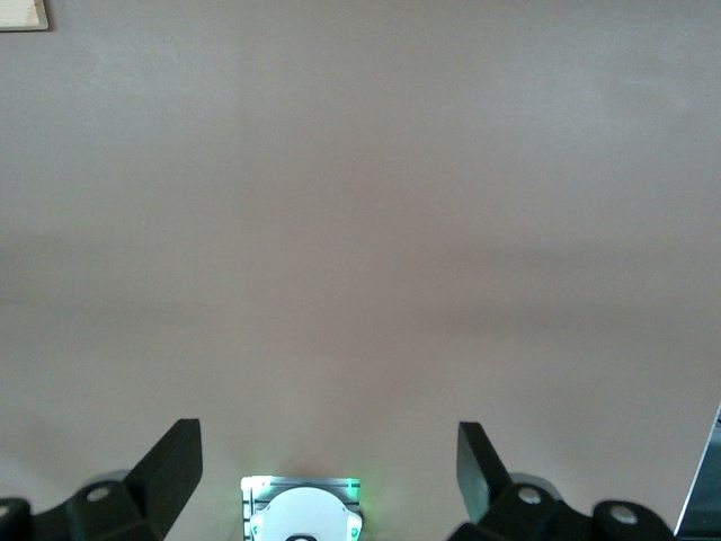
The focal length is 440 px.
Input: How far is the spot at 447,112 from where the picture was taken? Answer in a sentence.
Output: The camera depth at the spot at 447,112 is 55.3 centimeters.
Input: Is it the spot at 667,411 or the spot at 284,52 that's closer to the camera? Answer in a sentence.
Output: Looking at the spot at 667,411 and the spot at 284,52, the camera sits closer to the spot at 284,52.
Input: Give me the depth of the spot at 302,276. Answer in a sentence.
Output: By my estimate, the spot at 302,276 is 61.3 centimeters from the camera.
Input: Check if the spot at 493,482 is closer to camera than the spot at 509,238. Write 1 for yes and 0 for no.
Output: 1
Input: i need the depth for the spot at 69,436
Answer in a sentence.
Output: The camera's distance to the spot at 69,436 comes out to 68.3 centimeters.
